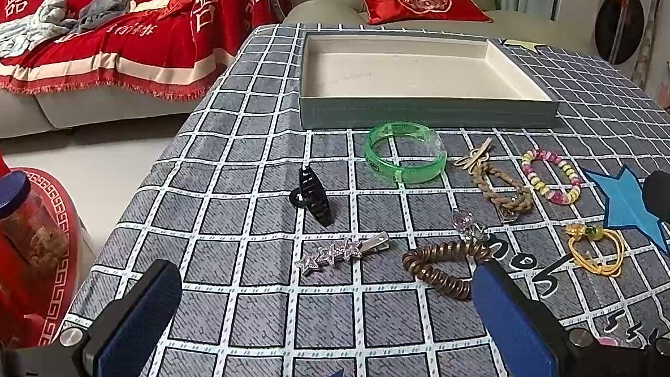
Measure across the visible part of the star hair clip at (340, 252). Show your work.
True size ≈ 6.5 cm
Edge pixels: (298, 265), (389, 237)
Size in the image = sqrt((389 - 298)^2 + (265 - 237)^2) = 95 px
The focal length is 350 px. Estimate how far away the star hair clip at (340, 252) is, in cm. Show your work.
Distance from the camera = focal length * true size / size in the image = 350 * 6.5 / 95 = 23.9 cm
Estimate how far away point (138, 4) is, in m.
1.367
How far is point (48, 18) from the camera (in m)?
1.098
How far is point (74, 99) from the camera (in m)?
1.071
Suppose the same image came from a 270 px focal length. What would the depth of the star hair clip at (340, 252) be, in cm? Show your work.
Distance from the camera = focal length * true size / size in the image = 270 * 6.5 / 95 = 18.5 cm
